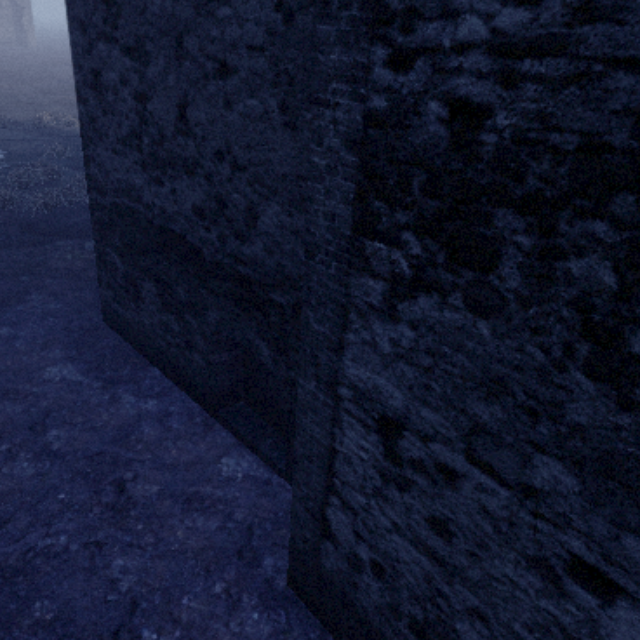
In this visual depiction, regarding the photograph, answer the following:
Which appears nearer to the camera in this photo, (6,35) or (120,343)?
(120,343)

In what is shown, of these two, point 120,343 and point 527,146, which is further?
point 120,343

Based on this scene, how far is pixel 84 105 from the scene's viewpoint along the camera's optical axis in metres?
7.90

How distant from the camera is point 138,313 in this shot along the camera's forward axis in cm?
842

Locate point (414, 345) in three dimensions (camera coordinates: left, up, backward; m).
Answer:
(-0.56, -0.15, -3.23)

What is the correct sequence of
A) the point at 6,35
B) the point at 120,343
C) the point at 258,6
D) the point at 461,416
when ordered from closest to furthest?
the point at 461,416 → the point at 258,6 → the point at 120,343 → the point at 6,35

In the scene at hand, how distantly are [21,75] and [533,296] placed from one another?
51243 millimetres

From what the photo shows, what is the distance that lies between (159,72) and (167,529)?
4.84 metres

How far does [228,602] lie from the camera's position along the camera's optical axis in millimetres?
5173

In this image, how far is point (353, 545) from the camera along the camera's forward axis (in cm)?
428

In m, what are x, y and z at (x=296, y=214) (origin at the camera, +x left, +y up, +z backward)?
(0.19, 0.94, -4.96)

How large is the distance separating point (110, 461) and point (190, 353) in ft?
5.30

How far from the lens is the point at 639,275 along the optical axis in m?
2.16

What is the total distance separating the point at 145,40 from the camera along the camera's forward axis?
240 inches

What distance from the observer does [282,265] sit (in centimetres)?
534

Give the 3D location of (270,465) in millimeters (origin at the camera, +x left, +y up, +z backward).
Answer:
(566, -1721, -6713)

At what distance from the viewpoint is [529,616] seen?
3.09 meters

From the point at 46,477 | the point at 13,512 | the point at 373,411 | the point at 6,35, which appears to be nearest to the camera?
the point at 373,411

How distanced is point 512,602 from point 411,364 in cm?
146

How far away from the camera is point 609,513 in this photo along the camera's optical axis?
2.54m

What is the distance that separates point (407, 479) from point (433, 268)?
1443mm

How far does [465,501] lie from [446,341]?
3.20ft
